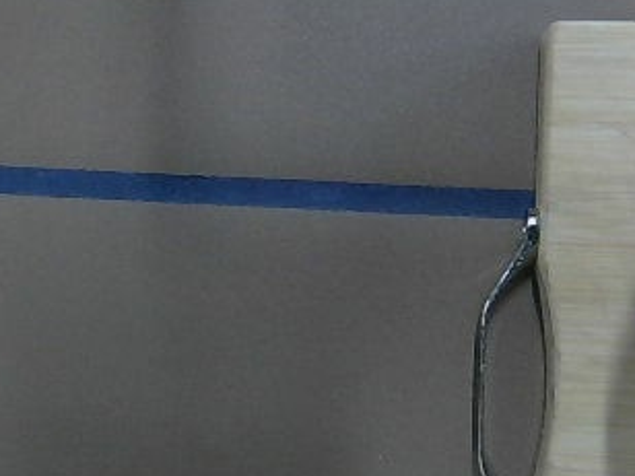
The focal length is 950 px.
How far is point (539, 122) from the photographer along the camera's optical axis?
1.044ft

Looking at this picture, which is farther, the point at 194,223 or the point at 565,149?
the point at 194,223

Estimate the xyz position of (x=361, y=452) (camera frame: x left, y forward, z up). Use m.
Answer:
(-0.015, 0.325, -0.073)

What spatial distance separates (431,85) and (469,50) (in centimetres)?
1.8

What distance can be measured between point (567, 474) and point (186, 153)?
16.8cm

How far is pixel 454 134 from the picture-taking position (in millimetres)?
329

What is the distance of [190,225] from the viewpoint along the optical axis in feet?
1.095

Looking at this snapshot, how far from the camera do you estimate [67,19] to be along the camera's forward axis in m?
0.341

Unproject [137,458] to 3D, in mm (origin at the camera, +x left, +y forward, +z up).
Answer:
(63, 331, -77)

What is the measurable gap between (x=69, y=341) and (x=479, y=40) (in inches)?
6.98

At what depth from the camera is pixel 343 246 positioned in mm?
329

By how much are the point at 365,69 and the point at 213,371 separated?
0.118 metres

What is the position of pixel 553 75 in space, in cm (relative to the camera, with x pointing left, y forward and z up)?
(-7.8, 31.4, 5.4)

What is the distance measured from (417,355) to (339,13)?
0.401ft

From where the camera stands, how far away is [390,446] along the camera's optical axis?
12.78 inches

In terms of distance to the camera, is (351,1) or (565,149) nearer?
(565,149)

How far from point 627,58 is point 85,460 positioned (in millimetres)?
228

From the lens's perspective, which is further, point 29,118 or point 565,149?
point 29,118

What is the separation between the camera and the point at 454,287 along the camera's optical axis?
326 millimetres

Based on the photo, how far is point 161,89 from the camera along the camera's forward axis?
1.106 feet

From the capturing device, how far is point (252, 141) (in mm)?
334
